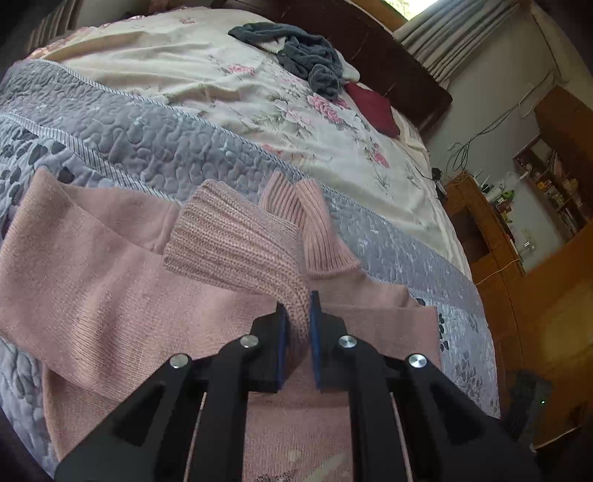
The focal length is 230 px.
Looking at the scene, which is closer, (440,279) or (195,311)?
(195,311)

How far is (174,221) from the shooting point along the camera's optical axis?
199 millimetres

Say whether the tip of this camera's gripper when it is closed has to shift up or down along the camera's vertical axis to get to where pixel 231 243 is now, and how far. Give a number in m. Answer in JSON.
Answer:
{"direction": "up", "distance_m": 0.035}

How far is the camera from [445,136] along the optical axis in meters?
1.557

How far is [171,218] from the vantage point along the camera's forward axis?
19.8 cm

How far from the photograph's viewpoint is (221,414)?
0.140ft

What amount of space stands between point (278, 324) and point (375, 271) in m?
0.312

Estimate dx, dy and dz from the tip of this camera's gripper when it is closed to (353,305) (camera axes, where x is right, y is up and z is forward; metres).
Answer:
(0.073, -0.046, 0.156)

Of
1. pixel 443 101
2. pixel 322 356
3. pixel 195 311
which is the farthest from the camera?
pixel 443 101

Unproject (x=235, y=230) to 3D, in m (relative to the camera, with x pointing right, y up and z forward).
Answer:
(-0.031, 0.007, 0.110)

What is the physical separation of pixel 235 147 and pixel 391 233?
0.345m

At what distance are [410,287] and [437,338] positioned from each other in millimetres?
115

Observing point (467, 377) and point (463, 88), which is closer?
point (467, 377)

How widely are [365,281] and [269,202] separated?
17.9 cm

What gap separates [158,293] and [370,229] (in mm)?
373

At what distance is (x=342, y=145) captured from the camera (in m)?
0.573

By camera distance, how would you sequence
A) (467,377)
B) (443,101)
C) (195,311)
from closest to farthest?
(195,311) → (467,377) → (443,101)

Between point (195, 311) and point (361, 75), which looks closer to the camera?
point (195, 311)

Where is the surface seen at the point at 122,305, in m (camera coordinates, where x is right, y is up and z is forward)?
(-0.132, -0.046, 0.129)

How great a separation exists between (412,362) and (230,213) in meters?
0.106

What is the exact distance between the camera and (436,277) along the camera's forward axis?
462 mm

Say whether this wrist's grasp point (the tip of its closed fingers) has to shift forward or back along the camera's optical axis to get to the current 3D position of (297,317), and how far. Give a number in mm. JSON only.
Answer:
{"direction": "back", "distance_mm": 25}

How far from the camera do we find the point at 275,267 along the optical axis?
0.344ft

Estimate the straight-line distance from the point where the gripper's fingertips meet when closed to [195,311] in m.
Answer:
0.091

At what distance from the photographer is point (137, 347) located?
120 mm

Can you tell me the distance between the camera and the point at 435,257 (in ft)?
1.716

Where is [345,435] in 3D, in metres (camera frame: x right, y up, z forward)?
(0.050, -0.201, 0.172)
